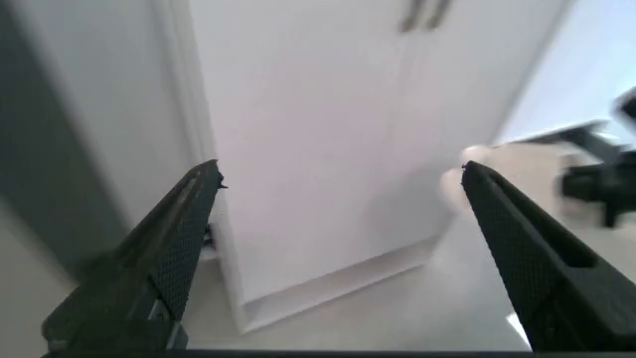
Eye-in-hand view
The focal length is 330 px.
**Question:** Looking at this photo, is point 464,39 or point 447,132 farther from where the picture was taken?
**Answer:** Point 447,132 is deeper.

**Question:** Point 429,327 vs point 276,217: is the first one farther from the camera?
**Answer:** yes

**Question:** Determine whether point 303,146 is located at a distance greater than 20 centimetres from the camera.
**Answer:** yes

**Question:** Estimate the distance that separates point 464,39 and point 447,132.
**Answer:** It's about 15.4 centimetres.

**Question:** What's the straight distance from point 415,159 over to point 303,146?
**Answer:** Estimated: 22.2 centimetres.

